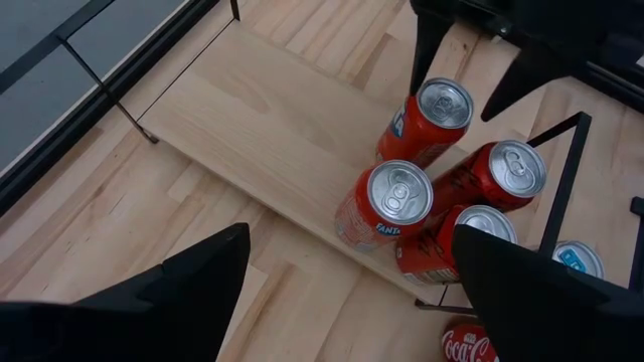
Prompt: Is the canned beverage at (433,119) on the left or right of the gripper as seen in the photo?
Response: Right.

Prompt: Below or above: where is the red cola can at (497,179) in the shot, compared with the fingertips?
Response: Above.

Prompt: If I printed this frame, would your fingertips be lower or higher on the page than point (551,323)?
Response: Higher.

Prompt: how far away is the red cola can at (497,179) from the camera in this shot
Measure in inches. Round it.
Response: 11 inches.

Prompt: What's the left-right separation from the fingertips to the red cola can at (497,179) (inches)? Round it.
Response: Right 5 inches.

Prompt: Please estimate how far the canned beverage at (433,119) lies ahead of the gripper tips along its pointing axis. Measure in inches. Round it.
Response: 8 inches.

